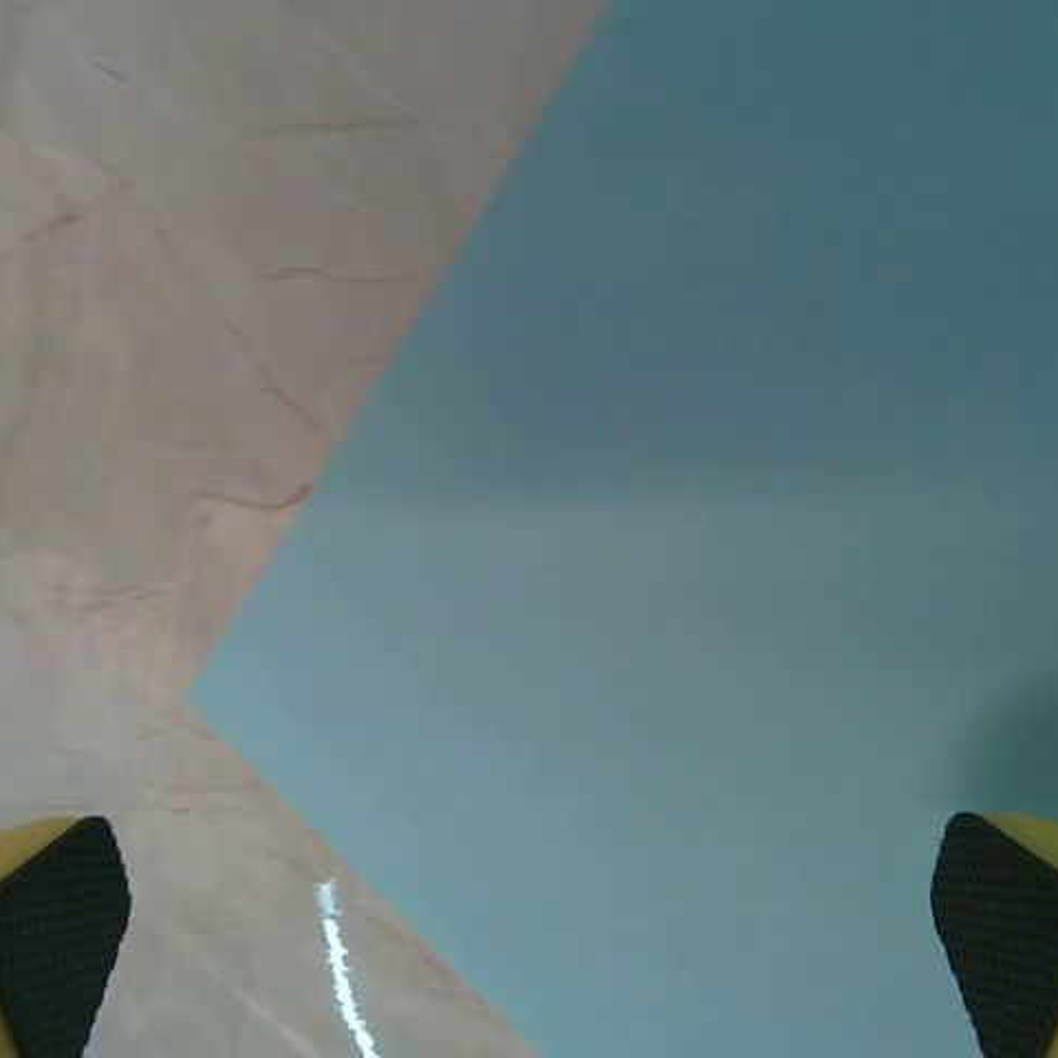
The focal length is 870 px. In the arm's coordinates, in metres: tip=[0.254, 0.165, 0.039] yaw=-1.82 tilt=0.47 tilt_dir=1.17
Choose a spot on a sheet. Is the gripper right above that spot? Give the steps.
Sheet: pixel (787, 552)
Where the gripper would land: (625, 715)
Error right in the picture ≈ 0.019 m
Error up in the picture ≈ 0.028 m
Picture right, in the arm's axes = (cos(yaw), sin(yaw)) = (cos(-1.82), sin(-1.82)) = (-0.247, -0.969)
Picture up, in the arm's axes = (-sin(yaw), cos(yaw)) = (0.969, -0.247)
Move = error right × picture right + error up × picture up = 0.019 × (-0.247, -0.969) + 0.028 × (0.969, -0.247) = (0.022, -0.025) m
Target = tip + move = (0.254, 0.165) + (0.022, -0.025) = (0.276, 0.140) m
Length of the move = √(0.022² + (-0.025)²) = 0.033 m
Lined up (within 0.02 m)? 0.033 ≥ 0.02, so no
